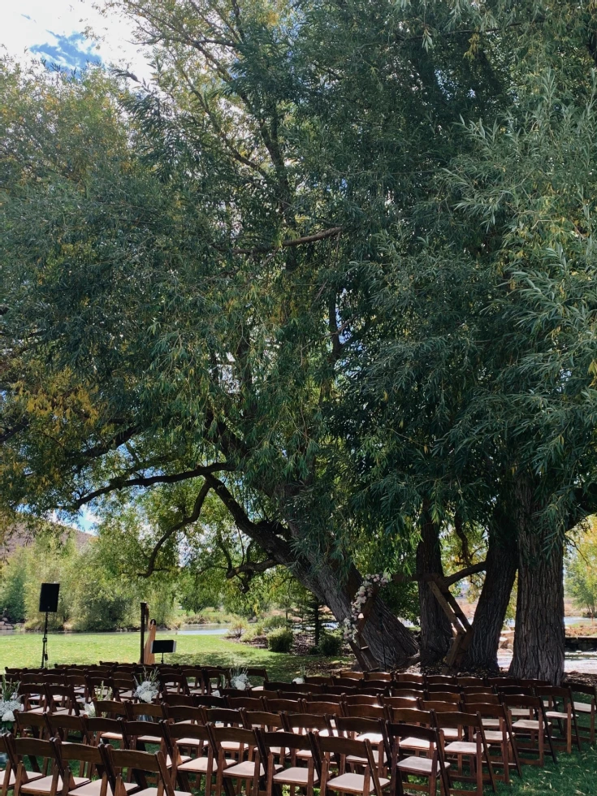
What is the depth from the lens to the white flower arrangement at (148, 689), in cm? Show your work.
Opposite edges: (156, 672), (138, 701)
True size across the line of sight ≈ 34.1 cm
Size in the image = sqrt((156 - 138)^2 + (701 - 672)^2) = 34 px
Focal length ≈ 740 px
Distance = focal length * true size / size in the image = 740 * 34.1 / 34 = 742.2 cm
